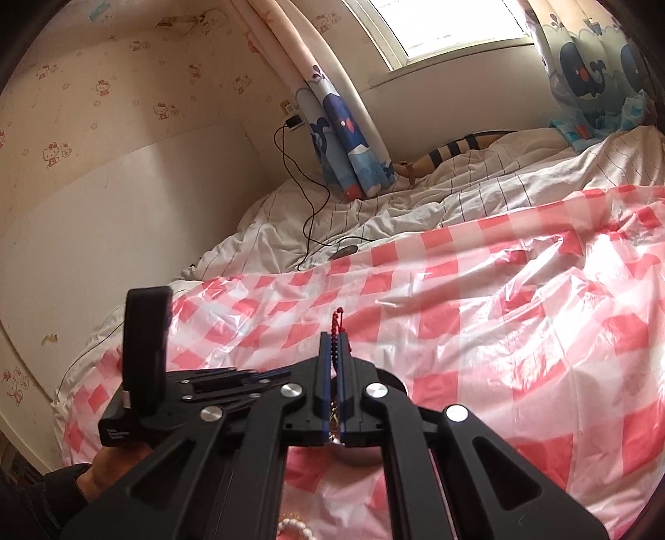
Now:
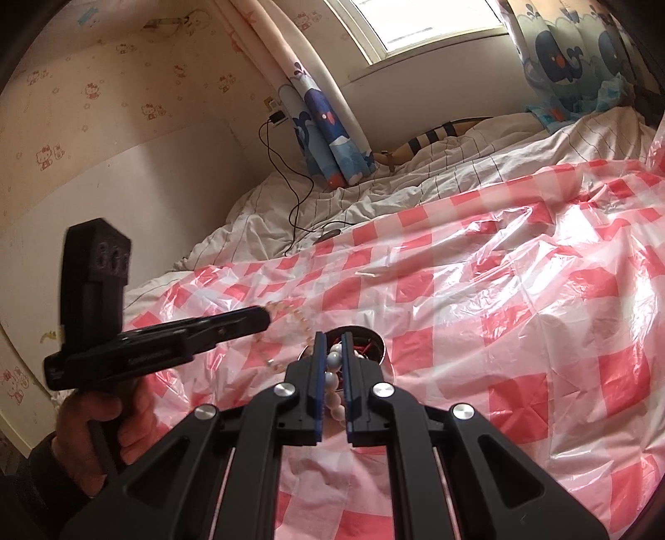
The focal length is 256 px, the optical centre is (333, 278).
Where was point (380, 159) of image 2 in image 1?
[400, 170]
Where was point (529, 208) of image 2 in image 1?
[560, 237]
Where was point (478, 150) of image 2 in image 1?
[502, 166]
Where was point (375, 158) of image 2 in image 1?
[394, 169]
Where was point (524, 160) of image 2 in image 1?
[552, 181]
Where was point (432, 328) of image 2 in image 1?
[458, 372]
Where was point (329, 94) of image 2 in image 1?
[349, 99]
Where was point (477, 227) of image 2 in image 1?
[506, 256]
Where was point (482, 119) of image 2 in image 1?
[506, 132]
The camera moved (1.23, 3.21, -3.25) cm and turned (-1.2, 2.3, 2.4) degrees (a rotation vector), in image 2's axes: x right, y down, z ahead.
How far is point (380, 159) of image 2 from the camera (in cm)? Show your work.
Same point in image 1: (400, 170)
Lens distortion: too large to triangulate
Depth ≈ 84.3 cm
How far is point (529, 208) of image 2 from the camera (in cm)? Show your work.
Same point in image 1: (560, 237)
Lens distortion: too large to triangulate
Depth ≈ 32.2 cm
